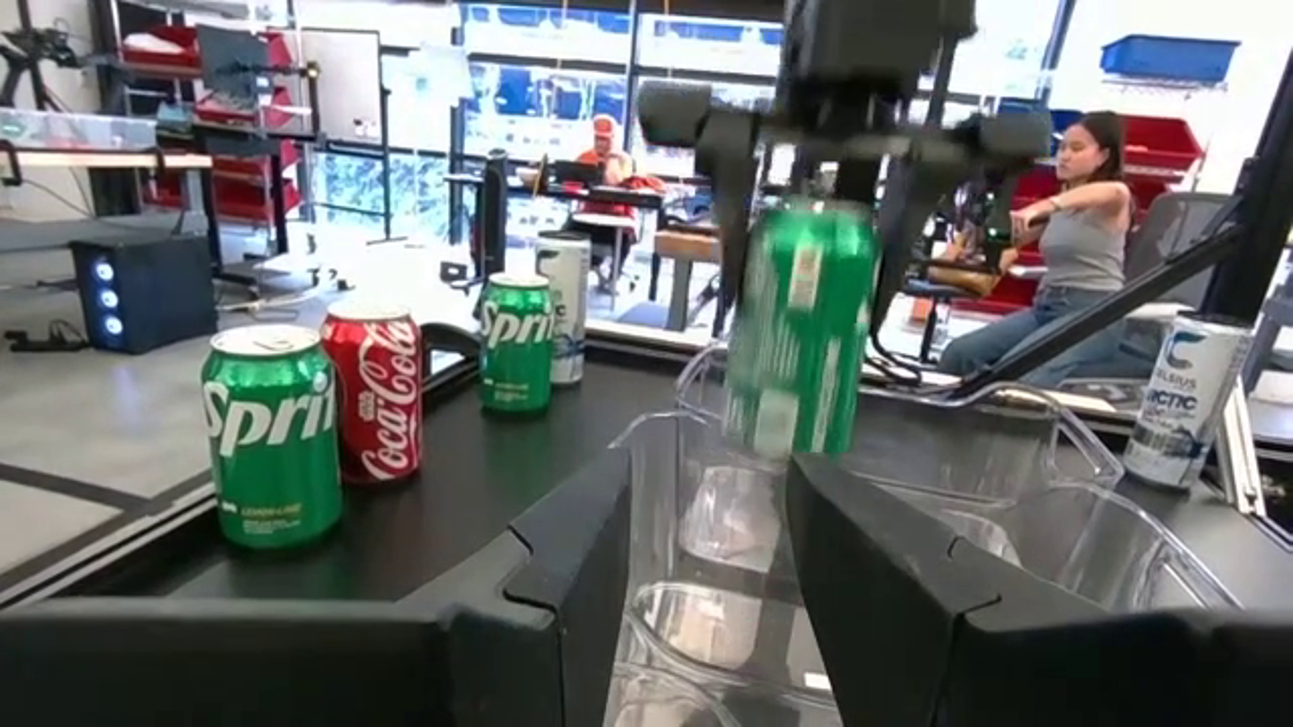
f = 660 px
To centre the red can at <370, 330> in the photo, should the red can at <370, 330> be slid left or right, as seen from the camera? right
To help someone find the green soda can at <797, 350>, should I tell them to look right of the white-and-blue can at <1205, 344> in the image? no
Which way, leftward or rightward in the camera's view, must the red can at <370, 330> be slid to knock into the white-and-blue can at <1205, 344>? rightward
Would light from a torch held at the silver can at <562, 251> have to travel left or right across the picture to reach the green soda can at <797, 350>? right
